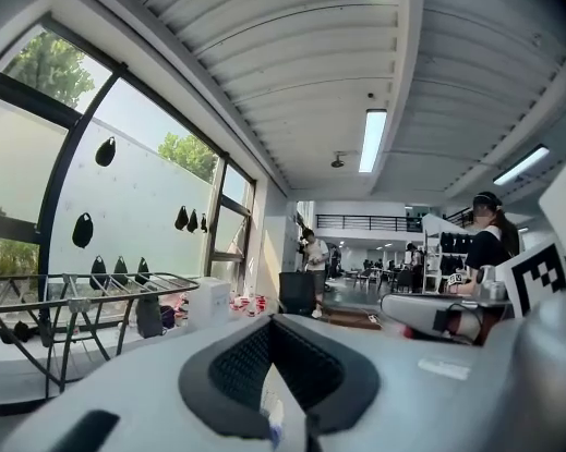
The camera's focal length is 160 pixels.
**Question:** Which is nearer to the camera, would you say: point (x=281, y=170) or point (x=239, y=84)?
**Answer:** Point (x=239, y=84).

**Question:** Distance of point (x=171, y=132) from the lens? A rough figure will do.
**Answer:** Around 1.4 m.

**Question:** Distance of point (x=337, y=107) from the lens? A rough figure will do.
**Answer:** Around 1.7 m.

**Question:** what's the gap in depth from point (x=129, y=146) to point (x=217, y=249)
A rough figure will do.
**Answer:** Around 1.2 m.

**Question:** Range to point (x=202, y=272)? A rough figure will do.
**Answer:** Around 1.9 m.

